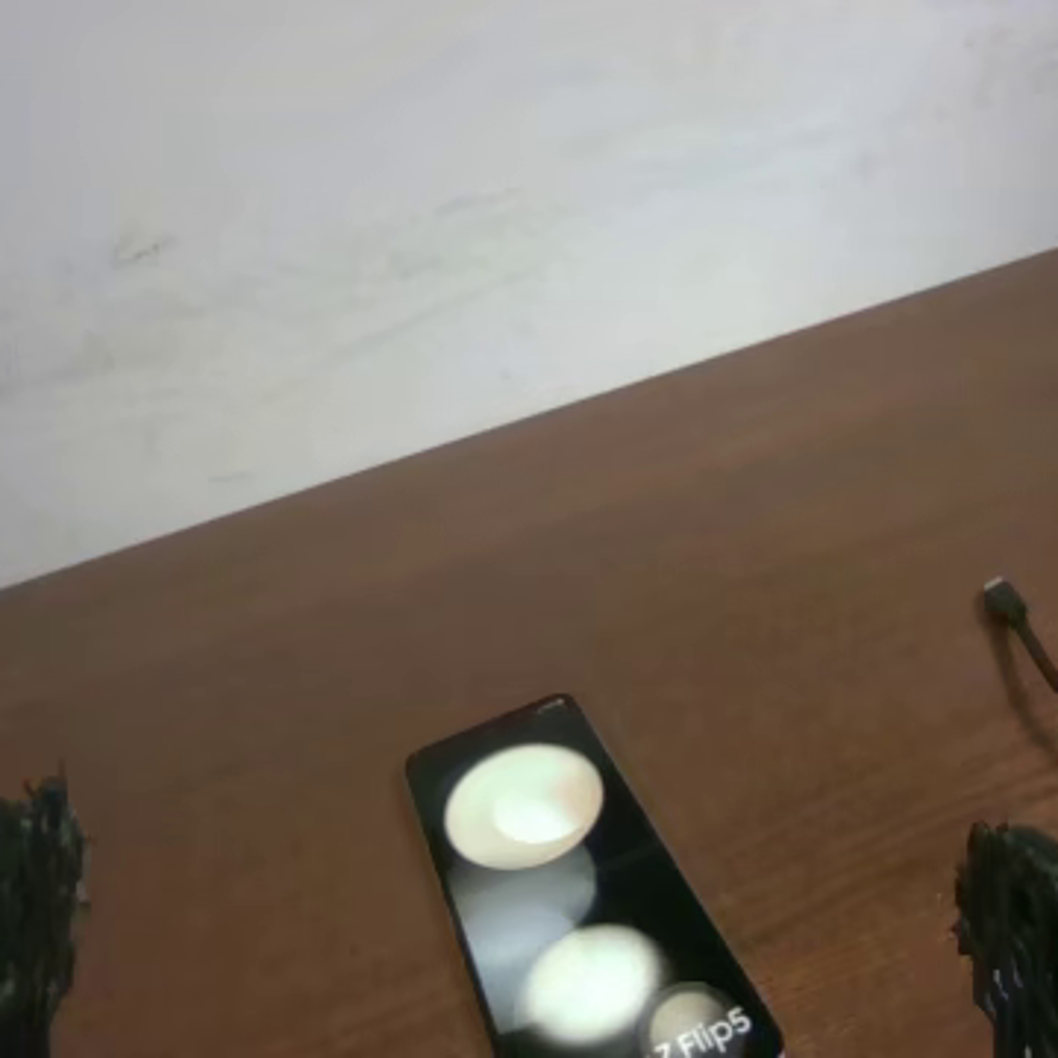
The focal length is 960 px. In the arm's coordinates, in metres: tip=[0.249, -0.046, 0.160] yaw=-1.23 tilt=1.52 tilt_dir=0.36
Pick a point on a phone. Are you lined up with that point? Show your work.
Phone: at (574, 918)
Spot straight below the gripper: below the picture
Offset right in the picture ≈ -0.032 m
Offset up in the picture ≈ 0.131 m
Picture right, in the arm's axes = (cos(yaw), sin(yaw)) = (cos(-1.23), sin(-1.23)) = (0.334, -0.942)
Picture up, in the arm's axes = (-sin(yaw), cos(yaw)) = (0.942, 0.334)
Move = offset right * picture right + offset up * picture up = -0.032 * (0.334, -0.942) + 0.131 * (0.942, 0.334) = (0.113, 0.074) m
Goal = tip + move = (0.249, -0.046) + (0.113, 0.074) = (0.362, 0.028) m
Distance to move = sqrt(0.113^2 + 0.074^2) = 0.135 m
Lined up (within 0.02 m)? 0.135 >= 0.02, so no
